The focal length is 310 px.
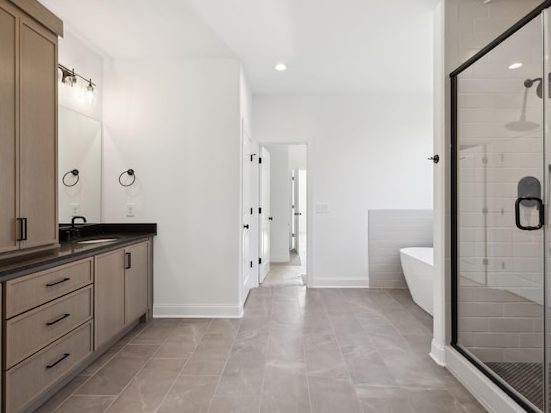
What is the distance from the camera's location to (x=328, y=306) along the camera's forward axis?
3391 mm

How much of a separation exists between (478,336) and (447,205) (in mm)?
864

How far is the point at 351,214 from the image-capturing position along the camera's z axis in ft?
13.6

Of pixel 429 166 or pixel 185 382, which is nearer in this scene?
pixel 185 382

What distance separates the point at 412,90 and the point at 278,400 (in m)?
3.81

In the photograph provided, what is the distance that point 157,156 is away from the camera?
124 inches

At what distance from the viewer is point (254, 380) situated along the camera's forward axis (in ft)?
6.49

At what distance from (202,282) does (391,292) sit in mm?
2353

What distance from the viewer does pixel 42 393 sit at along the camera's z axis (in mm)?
1674

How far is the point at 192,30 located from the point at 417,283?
3263 mm

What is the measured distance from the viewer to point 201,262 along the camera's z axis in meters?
3.14

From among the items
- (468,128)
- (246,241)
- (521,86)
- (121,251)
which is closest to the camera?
(521,86)

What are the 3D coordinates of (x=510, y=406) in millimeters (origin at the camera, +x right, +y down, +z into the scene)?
(1148, 977, 1493)

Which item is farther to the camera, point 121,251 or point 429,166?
point 429,166

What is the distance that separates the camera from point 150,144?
3151 mm

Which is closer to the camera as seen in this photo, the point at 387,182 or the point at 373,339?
the point at 373,339

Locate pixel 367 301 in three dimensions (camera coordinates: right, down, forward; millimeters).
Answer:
(1057, 1090, 3556)

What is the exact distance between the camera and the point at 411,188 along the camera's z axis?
13.6 ft

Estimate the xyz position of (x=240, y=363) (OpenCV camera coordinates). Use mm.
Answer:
(-243, 1099, 2193)

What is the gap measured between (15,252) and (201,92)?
2.09m

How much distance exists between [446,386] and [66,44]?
12.4 ft

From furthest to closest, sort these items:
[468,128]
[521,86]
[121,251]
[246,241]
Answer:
1. [246,241]
2. [121,251]
3. [468,128]
4. [521,86]

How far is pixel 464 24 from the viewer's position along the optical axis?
2.14 metres
